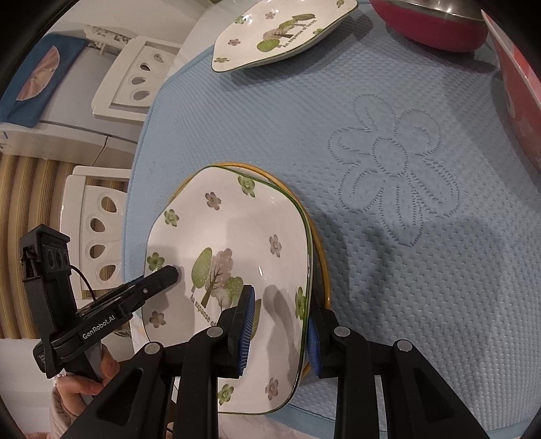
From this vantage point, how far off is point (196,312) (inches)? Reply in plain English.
Measured from the camera, point (196,312) is 7.0 inches away.
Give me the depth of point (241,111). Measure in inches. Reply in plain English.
From where the picture was taken, point (241,111) is about 7.1 inches away.
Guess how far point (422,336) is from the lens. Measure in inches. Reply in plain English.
The distance from the camera to point (422,336) is 3.7 inches.
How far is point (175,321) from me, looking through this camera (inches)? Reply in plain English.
The range from the camera to point (175,321) is 7.0 inches.
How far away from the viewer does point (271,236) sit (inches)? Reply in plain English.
In this image, the depth of point (271,236) is roughly 5.4 inches.
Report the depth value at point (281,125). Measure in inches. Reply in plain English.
The camera is separated from point (281,125) by 6.1 inches.
